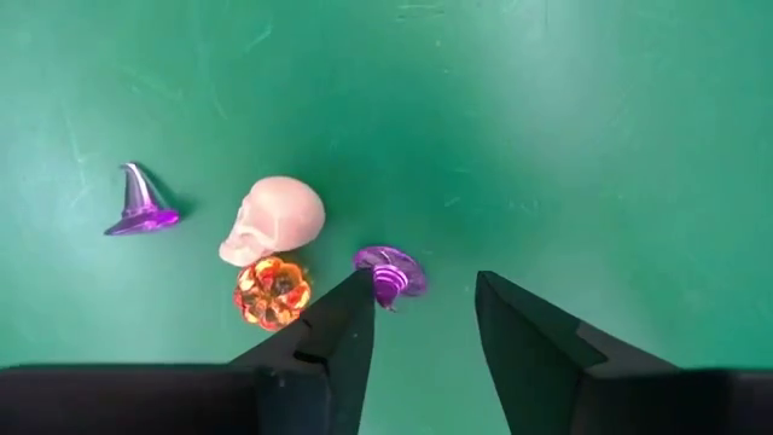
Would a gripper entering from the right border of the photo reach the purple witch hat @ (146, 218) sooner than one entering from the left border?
No.
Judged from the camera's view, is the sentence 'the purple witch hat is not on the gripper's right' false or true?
True.
